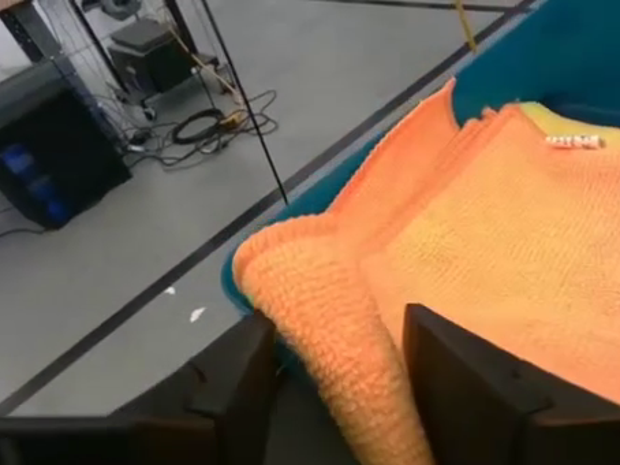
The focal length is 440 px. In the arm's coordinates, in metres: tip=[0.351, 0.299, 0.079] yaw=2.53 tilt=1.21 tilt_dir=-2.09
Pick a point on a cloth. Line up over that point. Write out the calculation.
Cloth: at (557, 245)
Where the gripper would land: (342, 330)
Offset right in the image ≈ 0.081 m
Offset up in the image ≈ 0.060 m
Image right, in the arm's axes = (cos(yaw), sin(yaw)) = (cos(2.53), sin(2.53)) = (-0.819, 0.574)
Image up, in the arm's axes = (-sin(yaw), cos(yaw)) = (-0.574, -0.819)
Move = offset right × image right + offset up × image up = 0.081 × (-0.819, 0.574) + 0.060 × (-0.574, -0.819) = (-0.101, -0.003) m
New position = tip + move = (0.351, 0.299) + (-0.101, -0.003) = (0.250, 0.296) m
Distance to move = √((-0.101)² + (-0.003)²) = 0.101 m
Lined up already (within 0.02 m)? 0.101 ≥ 0.02, so no
